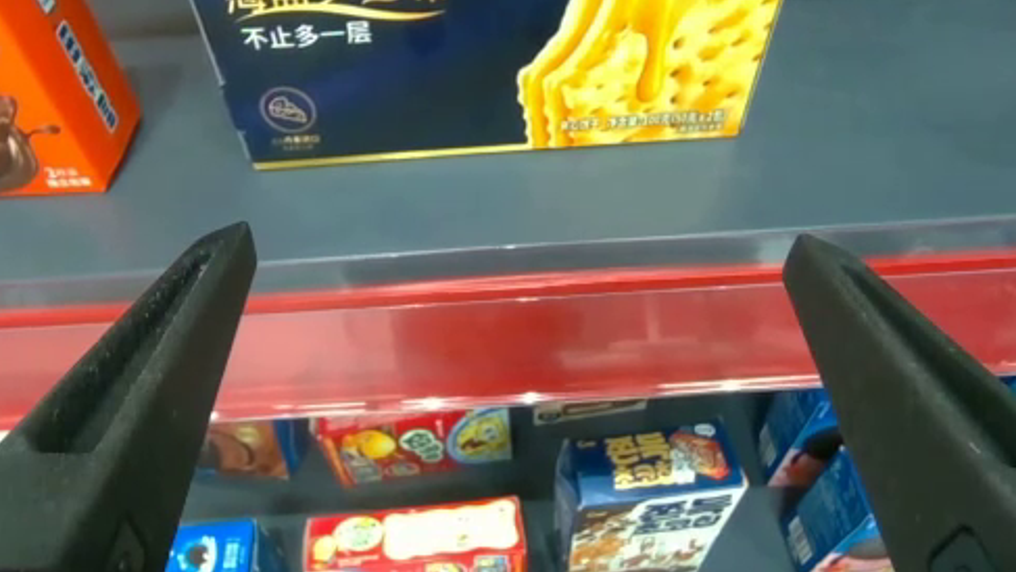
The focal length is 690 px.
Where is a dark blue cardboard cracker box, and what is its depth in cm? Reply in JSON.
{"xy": [497, 24], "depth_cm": 23.8}
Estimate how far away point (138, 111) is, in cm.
29.5
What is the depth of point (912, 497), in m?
0.090
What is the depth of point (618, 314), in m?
0.228
